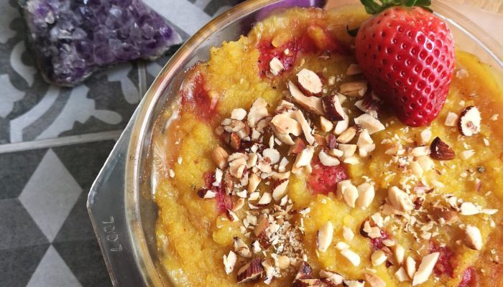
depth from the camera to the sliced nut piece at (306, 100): 28.5 centimeters
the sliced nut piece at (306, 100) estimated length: 1.7 centimeters
